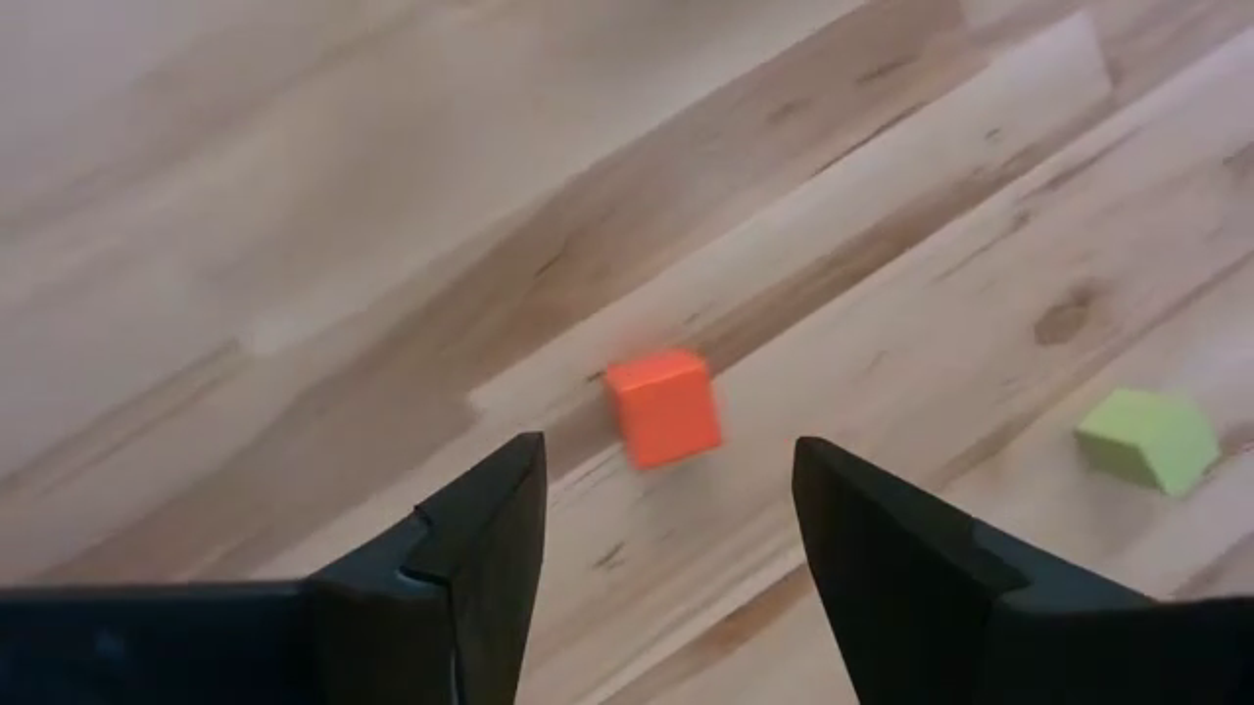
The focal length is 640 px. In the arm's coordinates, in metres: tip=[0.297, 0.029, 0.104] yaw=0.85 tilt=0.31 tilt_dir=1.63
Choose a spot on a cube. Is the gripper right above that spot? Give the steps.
Cube: pixel (661, 404)
Where the gripper would land: (590, 371)
Error right in the picture ≈ 0.019 m
Error up in the picture ≈ -0.008 m
Picture right, in the arm's axes = (cos(yaw), sin(yaw)) = (cos(0.85), sin(0.85)) = (0.660, 0.751)
Picture up, in the arm's axes = (-sin(yaw), cos(yaw)) = (-0.751, 0.660)
Move = error right * picture right + error up * picture up = 0.019 * (0.660, 0.751) + (-0.008) * (-0.751, 0.660) = (0.019, 0.009) m
Target = tip + move = (0.297, 0.029) + (0.019, 0.009) = (0.316, 0.038) m
Distance to move = sqrt(0.019^2 + 0.009^2) = 0.021 m
Lined up (within 0.02 m)? 0.021 >= 0.02, so no
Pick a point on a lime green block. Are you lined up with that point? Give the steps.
Lime green block: pixel (1151, 435)
Where the gripper would land: (590, 371)
Error right in the picture ≈ 0.223 m
Error up in the picture ≈ -0.033 m
Picture right, in the arm's axes = (cos(yaw), sin(yaw)) = (cos(0.85), sin(0.85)) = (0.660, 0.751)
Picture up, in the arm's axes = (-sin(yaw), cos(yaw)) = (-0.751, 0.660)
Move = error right * picture right + error up * picture up = 0.223 * (0.660, 0.751) + (-0.033) * (-0.751, 0.660) = (0.172, 0.146) m
Target = tip + move = (0.297, 0.029) + (0.172, 0.146) = (0.469, 0.175) m
Distance to move = sqrt(0.172^2 + 0.146^2) = 0.226 m
Lined up (within 0.02 m)? 0.226 >= 0.02, so no
